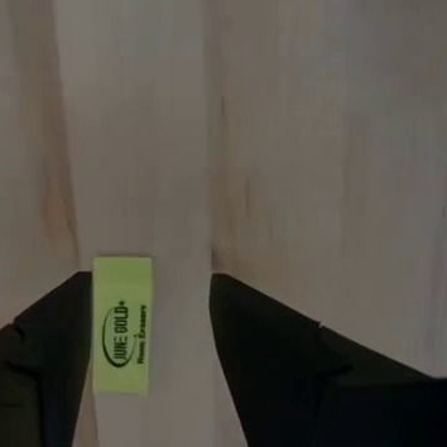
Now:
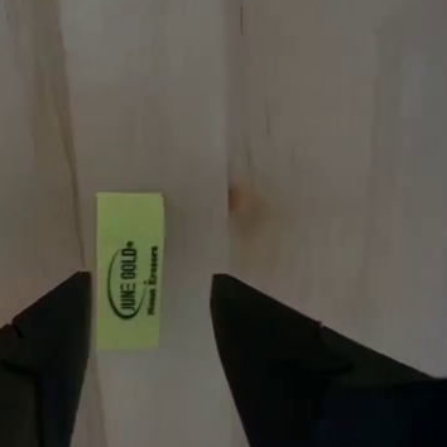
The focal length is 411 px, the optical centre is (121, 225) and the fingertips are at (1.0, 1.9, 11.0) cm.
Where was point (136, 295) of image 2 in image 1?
[127, 346]
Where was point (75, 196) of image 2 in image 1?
[76, 259]
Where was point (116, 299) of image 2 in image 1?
[110, 350]
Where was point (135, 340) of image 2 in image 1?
[127, 385]
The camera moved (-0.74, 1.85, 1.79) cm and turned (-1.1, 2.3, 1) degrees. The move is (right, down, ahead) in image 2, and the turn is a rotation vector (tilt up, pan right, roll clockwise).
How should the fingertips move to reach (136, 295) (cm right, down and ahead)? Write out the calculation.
In image 1: (127, 346)
Lens distortion: small
With the camera's turn undone = (127, 346) rotated by (1.1, -2.3, -1) degrees = (113, 338)
Shift in y = 338 − 295 = 43 px
Pixels from centre = 338 − 225 = 113 px
Depth = (focal length × move down − pixels from centre × move ahead) ÷ shift = (411 × 1.85 − 113 × 1.79) ÷ 43 = (760.35 − 202.27) ÷ 43 = 558.08 ÷ 43 = 13.0 cm
Right of the camera = (x − centre x) × depth ÷ focal length = (136 − 121) × 13.0 ÷ 411 = 0.5 cm
Down from the camera = (y − centre y) × depth ÷ focal length = (295 − 225) × 13.0 ÷ 411 = 2.2 cm
From the fingertips = (right, down, depth) − fingertips = (0.5, 2.2, 13.0) − (1.0, 1.9, 11.0) = (-0.5, 0.3, 2.0) cm
Would closing now pinch that exact spot? no
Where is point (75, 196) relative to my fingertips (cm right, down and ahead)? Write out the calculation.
In image 1: (76, 259)
Lens distortion: small
With the camera's turn undone = (76, 259) rotated by (1.1, -2.3, -1) degrees = (60, 252)
Shift in y = 252 − 196 = 56 px
Pixels from centre = 252 − 225 = 27 px
Depth = (focal length × move down − pixels from centre × move ahead) ÷ shift = (411 × 1.85 − 27 × 1.79) ÷ 56 = (760.35 − 48.33) ÷ 56 = 712.02 ÷ 56 = 12.7 cm
Right of the camera = (x − centre x) × depth ÷ focal length = (75 − 121) × 12.7 ÷ 411 = -1.4 cm
Down from the camera = (y − centre y) × depth ÷ focal length = (196 − 225) × 12.7 ÷ 411 = -0.9 cm
From the fingertips = (right, down, depth) − fingertips = (-1.4, -0.9, 12.7) − (1.0, 1.9, 11.0) = (-2.4, -2.8, 1.7) cm
Would closing now pinch that exact spot? no
